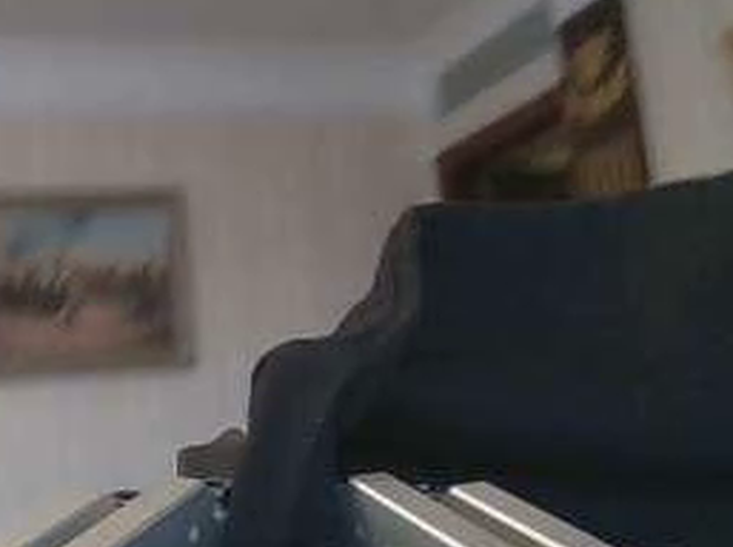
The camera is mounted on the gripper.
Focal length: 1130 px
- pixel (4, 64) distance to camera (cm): 356.3
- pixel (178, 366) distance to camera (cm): 365.7
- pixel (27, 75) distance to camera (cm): 359.1
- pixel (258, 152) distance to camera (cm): 388.4
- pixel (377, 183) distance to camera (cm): 405.1
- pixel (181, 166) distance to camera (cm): 376.1
